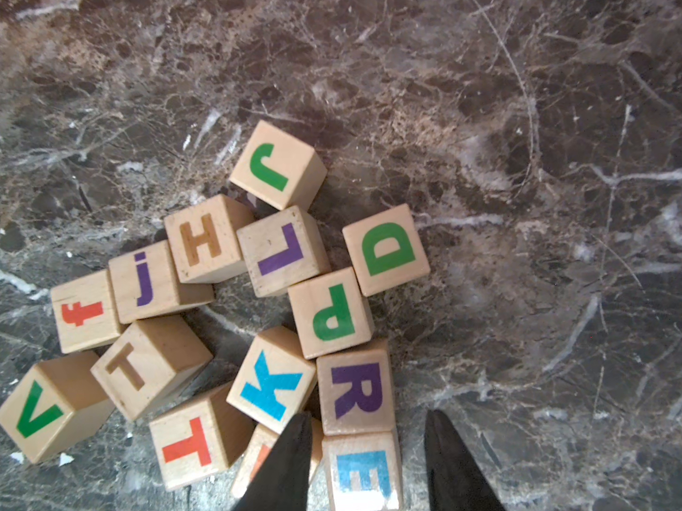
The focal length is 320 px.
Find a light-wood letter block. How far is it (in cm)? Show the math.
Position in the image: (56, 409)
Endpoints: (34, 365), (76, 443)
Apparent size = sqrt((76 - 34)^2 + (443 - 365)^2) = 89 px
Actual size: about 4.1 cm
Distance = focal length * actual size / apparent size = 320 * 4.1 / 89 = 14.7 cm
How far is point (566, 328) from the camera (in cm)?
15.2
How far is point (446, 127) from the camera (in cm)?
16.5
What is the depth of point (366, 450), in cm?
12.7
